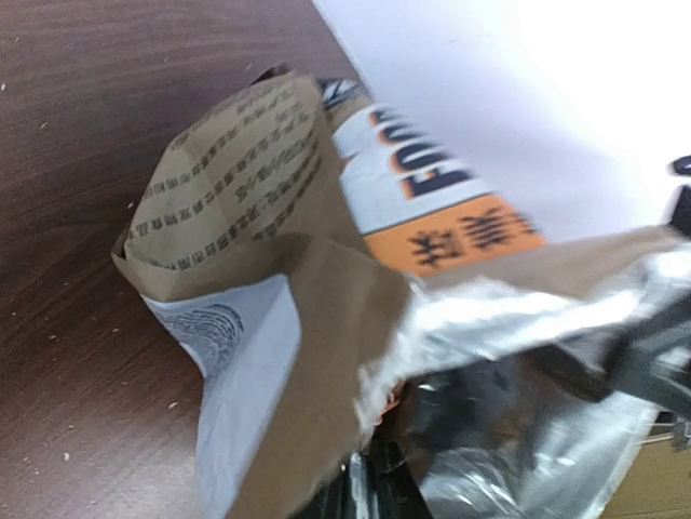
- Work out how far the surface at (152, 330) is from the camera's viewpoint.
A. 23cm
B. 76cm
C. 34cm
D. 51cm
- A.
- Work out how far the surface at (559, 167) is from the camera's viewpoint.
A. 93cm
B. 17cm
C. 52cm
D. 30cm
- C.
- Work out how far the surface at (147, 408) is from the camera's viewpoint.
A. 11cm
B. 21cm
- B.
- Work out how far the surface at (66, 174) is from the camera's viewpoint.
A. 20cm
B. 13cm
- A.
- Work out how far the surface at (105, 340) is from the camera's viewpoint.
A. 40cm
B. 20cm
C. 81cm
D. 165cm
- B.
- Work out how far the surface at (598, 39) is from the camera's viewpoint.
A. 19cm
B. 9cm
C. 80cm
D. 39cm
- D.
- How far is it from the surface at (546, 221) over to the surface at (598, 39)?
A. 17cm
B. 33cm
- B.
